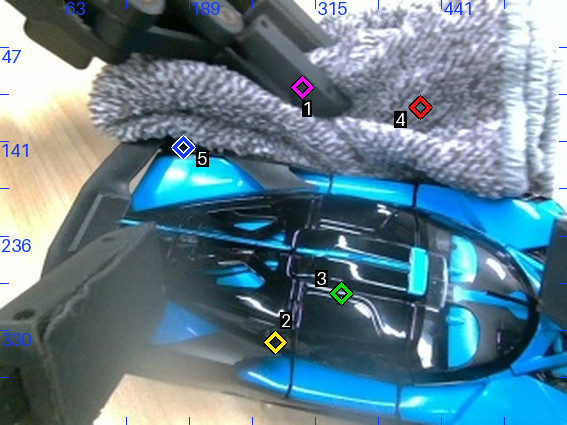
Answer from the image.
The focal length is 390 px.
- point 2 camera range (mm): 89
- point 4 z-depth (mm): 109
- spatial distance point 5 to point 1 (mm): 39
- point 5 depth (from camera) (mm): 115
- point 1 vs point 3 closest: point 3
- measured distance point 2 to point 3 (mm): 19
